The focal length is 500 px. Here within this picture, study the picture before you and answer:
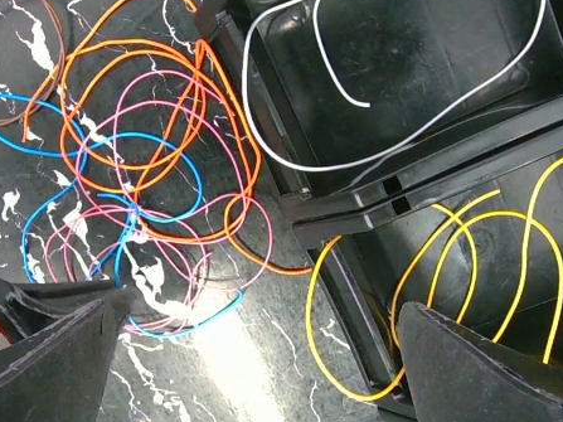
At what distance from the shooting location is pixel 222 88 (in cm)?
29.4

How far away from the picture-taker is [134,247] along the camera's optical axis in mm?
318

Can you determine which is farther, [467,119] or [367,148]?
[367,148]

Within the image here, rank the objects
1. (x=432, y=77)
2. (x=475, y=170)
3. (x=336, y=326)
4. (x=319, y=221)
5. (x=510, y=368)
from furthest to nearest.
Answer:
(x=336, y=326), (x=432, y=77), (x=319, y=221), (x=475, y=170), (x=510, y=368)

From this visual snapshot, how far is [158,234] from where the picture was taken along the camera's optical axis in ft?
1.022

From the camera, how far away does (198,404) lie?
0.334 m

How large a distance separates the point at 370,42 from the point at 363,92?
0.088 ft

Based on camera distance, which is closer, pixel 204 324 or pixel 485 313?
pixel 485 313

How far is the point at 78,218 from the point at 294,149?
158 mm

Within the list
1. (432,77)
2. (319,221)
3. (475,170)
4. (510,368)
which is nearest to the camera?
(510,368)

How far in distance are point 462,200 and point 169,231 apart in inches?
7.02

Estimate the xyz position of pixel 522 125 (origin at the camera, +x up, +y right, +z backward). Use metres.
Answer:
(0.035, 0.098, -0.207)

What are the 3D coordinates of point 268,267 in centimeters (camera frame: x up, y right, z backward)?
(-3.6, -0.8, -30.8)

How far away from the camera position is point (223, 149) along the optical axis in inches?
11.83

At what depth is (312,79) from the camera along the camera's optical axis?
28.7 centimetres

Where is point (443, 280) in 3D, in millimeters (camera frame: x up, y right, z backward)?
(-42, 98, -298)

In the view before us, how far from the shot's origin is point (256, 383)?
1.070ft

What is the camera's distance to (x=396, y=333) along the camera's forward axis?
286 millimetres

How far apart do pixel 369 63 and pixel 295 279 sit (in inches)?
5.27

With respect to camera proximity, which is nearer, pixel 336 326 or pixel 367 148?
pixel 367 148

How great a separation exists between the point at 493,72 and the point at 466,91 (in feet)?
0.053

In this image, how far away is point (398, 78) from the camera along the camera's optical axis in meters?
0.283
